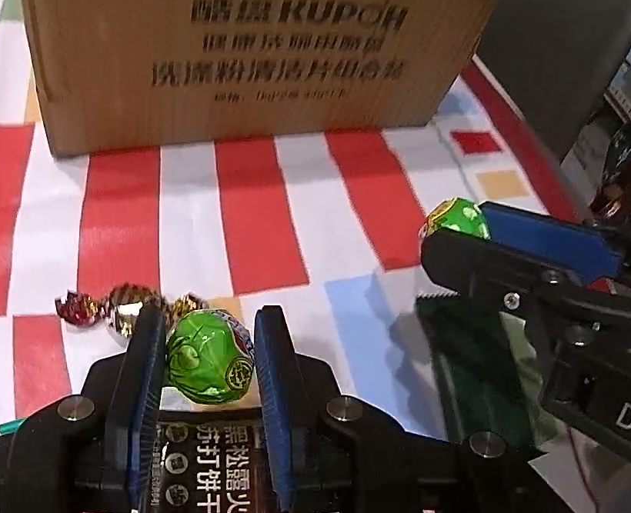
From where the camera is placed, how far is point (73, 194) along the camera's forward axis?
0.677ft

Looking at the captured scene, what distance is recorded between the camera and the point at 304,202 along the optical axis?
0.797 feet

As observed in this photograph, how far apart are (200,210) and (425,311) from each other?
0.120 metres

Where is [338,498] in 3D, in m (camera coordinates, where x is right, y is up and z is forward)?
(0.005, -0.039, 0.070)

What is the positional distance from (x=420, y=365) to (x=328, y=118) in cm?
14.1

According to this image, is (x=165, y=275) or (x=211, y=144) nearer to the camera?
(x=165, y=275)

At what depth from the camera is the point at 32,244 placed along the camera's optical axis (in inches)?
7.38

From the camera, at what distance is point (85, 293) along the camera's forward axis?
7.29 inches

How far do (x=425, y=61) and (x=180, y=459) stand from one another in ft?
0.733

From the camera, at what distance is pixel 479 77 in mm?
360

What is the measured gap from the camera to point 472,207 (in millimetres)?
159

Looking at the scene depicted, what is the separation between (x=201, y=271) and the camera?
0.207m

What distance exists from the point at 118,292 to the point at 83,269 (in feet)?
0.100

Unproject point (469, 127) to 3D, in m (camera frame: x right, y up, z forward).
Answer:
(0.113, 0.087, 0.317)

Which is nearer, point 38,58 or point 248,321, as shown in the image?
point 38,58

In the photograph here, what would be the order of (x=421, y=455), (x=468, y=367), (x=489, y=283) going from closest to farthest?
1. (x=421, y=455)
2. (x=489, y=283)
3. (x=468, y=367)

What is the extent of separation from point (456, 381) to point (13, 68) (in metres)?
0.307

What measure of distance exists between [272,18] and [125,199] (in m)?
0.110

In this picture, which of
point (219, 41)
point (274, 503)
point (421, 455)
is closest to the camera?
point (421, 455)

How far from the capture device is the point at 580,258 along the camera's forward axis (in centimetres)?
14.4

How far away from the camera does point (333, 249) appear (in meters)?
0.234

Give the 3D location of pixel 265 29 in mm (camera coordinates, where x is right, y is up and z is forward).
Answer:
(-19, 97, 186)

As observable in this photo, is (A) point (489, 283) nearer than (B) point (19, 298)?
Yes
